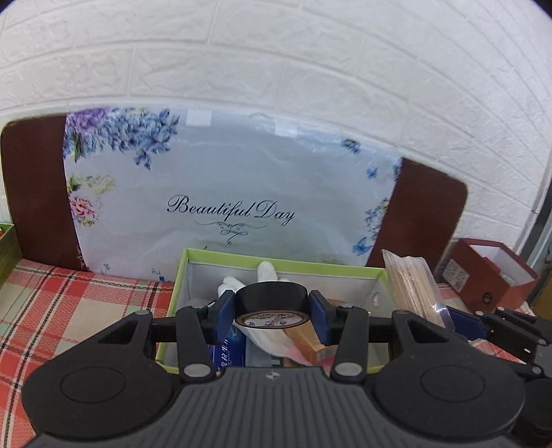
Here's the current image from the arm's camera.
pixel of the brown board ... x=424, y=213
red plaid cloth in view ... yes
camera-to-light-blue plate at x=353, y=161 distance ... not in view
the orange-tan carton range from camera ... 9.8 inches
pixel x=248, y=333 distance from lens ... 10.7 inches
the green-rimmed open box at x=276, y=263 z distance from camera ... 12.6 inches
